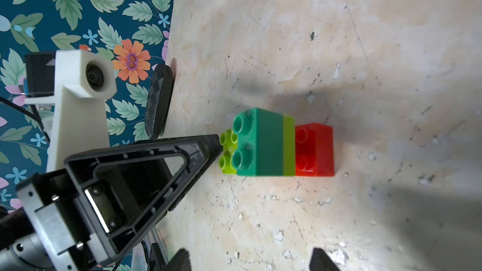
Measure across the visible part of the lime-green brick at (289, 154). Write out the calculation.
True span ~ 3.1 cm
Endpoints: (289, 116), (289, 175)
Span in pixels = 175 - 116 = 59 px
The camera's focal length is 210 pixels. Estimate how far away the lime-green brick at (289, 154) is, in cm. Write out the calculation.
Distance from the camera = focal length * true span / span in pixels = 210 * 3.1 / 59 = 11.0 cm
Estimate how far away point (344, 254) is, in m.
0.124
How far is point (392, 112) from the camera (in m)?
0.111
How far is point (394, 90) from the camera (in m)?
0.111
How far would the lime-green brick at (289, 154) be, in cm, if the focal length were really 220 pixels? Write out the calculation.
Distance from the camera = focal length * true span / span in pixels = 220 * 3.1 / 59 = 11.6 cm
